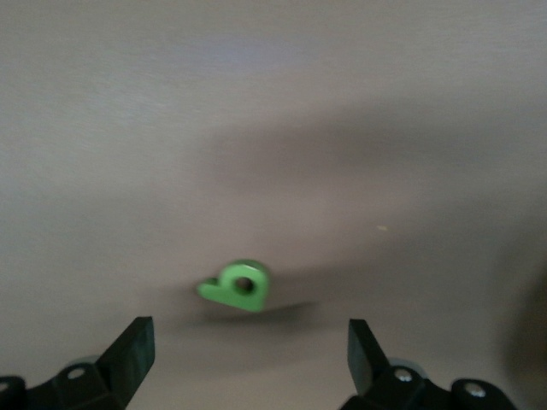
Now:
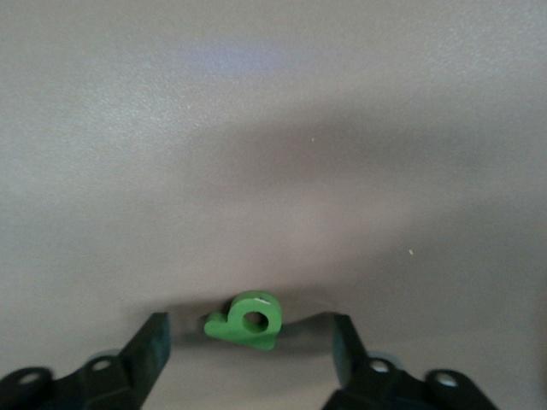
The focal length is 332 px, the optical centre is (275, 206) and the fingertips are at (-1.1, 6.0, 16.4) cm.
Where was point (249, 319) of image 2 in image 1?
[237, 284]
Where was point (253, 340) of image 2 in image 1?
[241, 302]
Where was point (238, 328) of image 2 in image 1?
[227, 291]
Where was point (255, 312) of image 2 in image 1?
[244, 277]
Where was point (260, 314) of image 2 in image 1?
[248, 280]
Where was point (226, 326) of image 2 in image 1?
[217, 289]
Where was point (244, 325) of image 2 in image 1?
[232, 289]
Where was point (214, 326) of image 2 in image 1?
[207, 289]
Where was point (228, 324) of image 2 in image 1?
[218, 287]
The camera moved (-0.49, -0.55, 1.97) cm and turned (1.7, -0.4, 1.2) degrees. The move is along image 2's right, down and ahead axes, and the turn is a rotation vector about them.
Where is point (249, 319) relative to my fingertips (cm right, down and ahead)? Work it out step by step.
Match in image 1: (237, 284)
Lens distortion: small
With the camera's turn undone = (237, 284) rotated by (-1.7, 0.4, -1.2) degrees = (241, 295)
Parallax in y = 295 − 319 = -24 px
Pixels from centre = 295 − 206 = 89 px
Depth = (focal length × move down − pixels from centre × move ahead) ÷ parallax = (332 × (-0.55) − 89 × 1.97) ÷ (-24) = (-182.6 − 175.33) ÷ (-24) = -357.93 ÷ (-24) = 14.9 cm
Right of the camera = (x − centre x) × depth ÷ focal length = (249 − 275) × 14.9 ÷ 332 = -1.2 cm
Down from the camera = (y − centre y) × depth ÷ focal length = (319 − 206) × 14.9 ÷ 332 = 5.1 cm
Offset = (right, down, depth) − fingertips = (-1.2, 5.1, 14.9) − (-1.1, 6.0, 16.4) = (-0.1, -0.9, -1.5) cm
Between the fingers? maybe
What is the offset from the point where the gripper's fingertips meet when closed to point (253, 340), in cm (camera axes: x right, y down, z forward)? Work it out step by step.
Match in image 1: (241, 302)
Lens distortion: small
With the camera's turn undone = (241, 302) rotated by (-1.7, 0.4, -1.2) degrees = (245, 313)
Parallax in y = 313 − 340 = -27 px
Pixels from centre = 313 − 206 = 107 px
Depth = (focal length × move down − pixels from centre × move ahead) ÷ parallax = (332 × (-0.55) − 107 × 1.97) ÷ (-27) = (-182.6 − 210.79) ÷ (-27) = -393.39 ÷ (-27) = 14.6 cm
Right of the camera = (x − centre x) × depth ÷ focal length = (253 − 275) × 14.6 ÷ 332 = -1.0 cm
Down from the camera = (y − centre y) × depth ÷ focal length = (340 − 206) × 14.6 ÷ 332 = 5.9 cm
Offset = (right, down, depth) − fingertips = (-1.0, 5.9, 14.6) − (-1.1, 6.0, 16.4) = (0.1, -0.1, -1.8) cm
Between the fingers? yes
